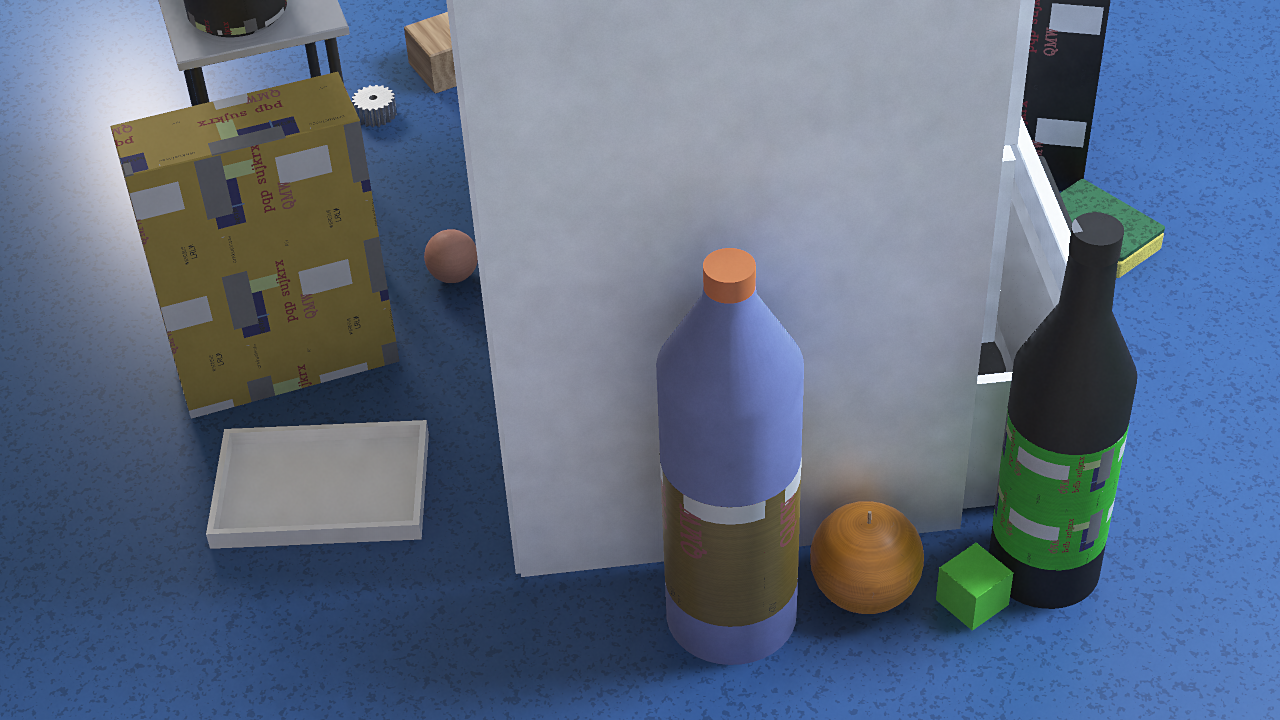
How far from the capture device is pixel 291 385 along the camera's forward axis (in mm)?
1510

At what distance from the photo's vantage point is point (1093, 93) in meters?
1.581

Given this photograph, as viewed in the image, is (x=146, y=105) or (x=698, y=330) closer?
(x=698, y=330)

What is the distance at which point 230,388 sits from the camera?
1.490 m

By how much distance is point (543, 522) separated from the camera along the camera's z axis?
133.8 cm

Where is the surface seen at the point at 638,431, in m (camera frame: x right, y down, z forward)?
(-0.001, 0.046, 1.288)

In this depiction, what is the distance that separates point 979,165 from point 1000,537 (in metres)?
0.283

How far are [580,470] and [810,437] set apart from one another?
15.3 centimetres

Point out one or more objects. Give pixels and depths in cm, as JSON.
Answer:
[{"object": "box", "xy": [261, 241], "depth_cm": 141.1}]

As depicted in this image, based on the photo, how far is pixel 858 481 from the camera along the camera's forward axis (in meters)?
1.345

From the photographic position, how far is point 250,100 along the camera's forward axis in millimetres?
1393

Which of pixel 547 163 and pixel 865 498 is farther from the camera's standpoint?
pixel 865 498

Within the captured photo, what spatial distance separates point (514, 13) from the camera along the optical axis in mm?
1059

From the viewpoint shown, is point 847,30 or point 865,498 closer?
point 847,30

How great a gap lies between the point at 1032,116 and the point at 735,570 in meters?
0.552

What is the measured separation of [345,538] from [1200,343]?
660 mm

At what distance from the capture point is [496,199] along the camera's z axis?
1.143 meters

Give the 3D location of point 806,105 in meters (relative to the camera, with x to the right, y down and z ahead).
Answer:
(0.094, -0.144, 1.122)
